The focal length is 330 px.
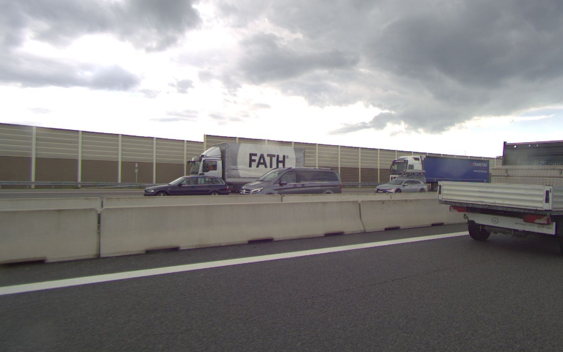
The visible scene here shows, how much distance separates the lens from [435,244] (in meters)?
6.85

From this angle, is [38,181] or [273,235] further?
[38,181]

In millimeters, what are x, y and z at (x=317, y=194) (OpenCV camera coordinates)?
(1497, 737, 13416)

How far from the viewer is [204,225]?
6.48m

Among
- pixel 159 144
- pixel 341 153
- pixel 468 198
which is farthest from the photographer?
pixel 341 153

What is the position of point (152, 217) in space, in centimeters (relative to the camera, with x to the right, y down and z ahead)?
(-239, 73, 601)

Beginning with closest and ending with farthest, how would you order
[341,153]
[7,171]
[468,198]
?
1. [468,198]
2. [7,171]
3. [341,153]

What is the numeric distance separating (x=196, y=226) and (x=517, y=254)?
556 centimetres

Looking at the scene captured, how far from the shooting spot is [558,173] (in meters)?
6.22

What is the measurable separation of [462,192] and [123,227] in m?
5.62

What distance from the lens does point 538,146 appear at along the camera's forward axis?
652cm

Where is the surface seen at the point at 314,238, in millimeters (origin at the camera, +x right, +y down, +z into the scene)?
(739, 1352, 7348)

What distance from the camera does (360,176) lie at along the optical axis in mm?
49788

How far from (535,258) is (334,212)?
4008 mm

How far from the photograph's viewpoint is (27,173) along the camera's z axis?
32.2m

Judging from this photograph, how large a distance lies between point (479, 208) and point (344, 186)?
11971 millimetres

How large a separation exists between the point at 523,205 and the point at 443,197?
3.92 ft

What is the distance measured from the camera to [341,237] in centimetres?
764

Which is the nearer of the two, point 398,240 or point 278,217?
point 398,240

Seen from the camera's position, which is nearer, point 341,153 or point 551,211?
point 551,211

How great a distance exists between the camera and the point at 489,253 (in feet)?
20.8

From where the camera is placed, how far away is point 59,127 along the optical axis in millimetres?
34139

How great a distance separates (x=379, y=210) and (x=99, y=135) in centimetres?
3641
